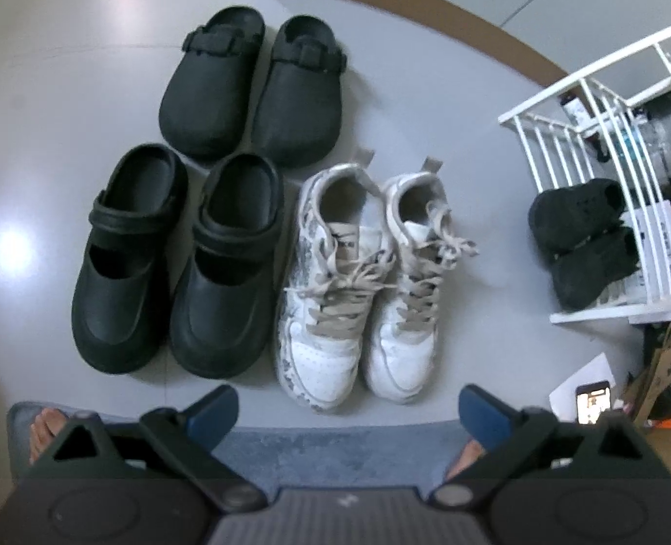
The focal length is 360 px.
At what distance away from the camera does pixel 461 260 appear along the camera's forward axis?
1.724ft

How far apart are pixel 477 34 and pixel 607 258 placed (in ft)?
1.72

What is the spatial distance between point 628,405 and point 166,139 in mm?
1044

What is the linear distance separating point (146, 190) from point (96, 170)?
0.10 m

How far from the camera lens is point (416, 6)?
21.90 inches

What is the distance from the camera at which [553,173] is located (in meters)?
0.60

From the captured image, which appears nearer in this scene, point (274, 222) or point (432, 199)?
point (274, 222)

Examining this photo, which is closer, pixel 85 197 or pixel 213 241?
pixel 213 241

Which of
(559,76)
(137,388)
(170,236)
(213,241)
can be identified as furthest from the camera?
(559,76)

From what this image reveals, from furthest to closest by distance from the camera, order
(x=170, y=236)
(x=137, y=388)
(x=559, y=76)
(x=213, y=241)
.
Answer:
(x=559, y=76) > (x=170, y=236) > (x=137, y=388) > (x=213, y=241)

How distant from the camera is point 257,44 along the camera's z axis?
38.8cm

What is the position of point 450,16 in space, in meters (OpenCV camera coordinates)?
(0.224, -0.527, 0.569)

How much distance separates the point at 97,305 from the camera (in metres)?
0.29

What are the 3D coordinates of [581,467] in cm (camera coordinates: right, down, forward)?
(5.3, 4.1, 5.6)

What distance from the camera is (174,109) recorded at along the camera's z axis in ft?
1.22

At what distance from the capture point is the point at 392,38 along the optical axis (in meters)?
0.57

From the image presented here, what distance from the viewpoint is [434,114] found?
1.850 ft

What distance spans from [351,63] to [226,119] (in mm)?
266

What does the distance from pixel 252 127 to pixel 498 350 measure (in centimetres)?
49.5

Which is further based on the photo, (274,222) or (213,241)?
(274,222)

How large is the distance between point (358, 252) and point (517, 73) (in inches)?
27.73

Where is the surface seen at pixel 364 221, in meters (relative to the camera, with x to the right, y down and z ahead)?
(0.034, -0.061, 0.422)

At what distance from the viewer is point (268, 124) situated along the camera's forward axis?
0.41 m
